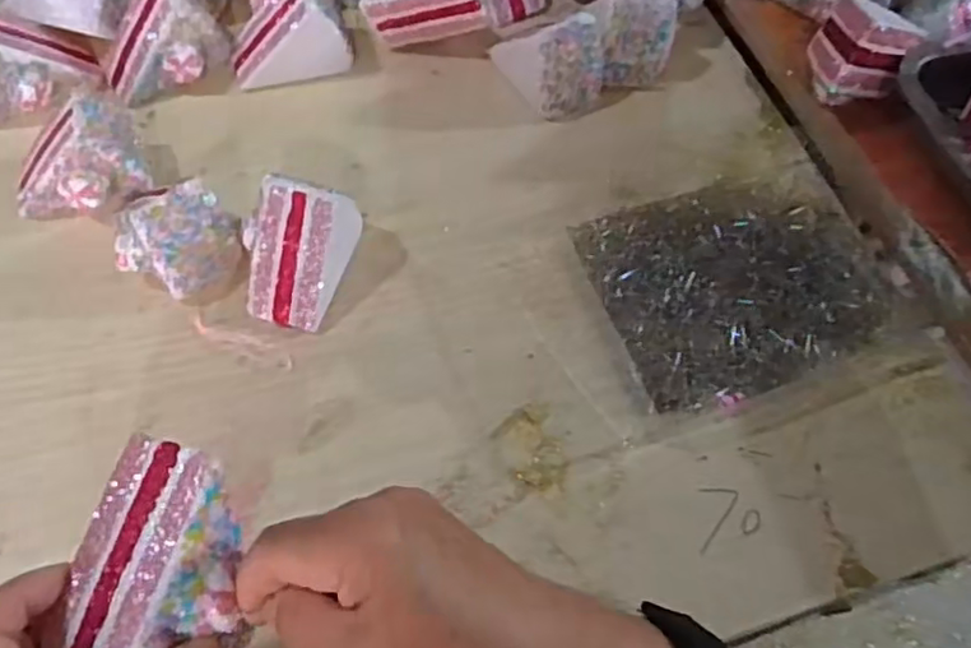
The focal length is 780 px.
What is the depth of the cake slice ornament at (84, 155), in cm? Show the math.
Edge pixels: (19, 182), (153, 182)
Physical size ≈ 9.0 cm
Size in the image = 153 - 19 = 134 px
Depth = focal length × physical size / size in the image = 780 × 9.0 / 134 = 52.4 cm
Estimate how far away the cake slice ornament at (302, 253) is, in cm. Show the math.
Edge pixels: (319, 186), (268, 322)
Physical size ≈ 9.2 cm
Size in the image = √((319 - 268)² + (322 - 186)²) = 145 px
Depth = focal length × physical size / size in the image = 780 × 9.2 / 145 = 49.5 cm
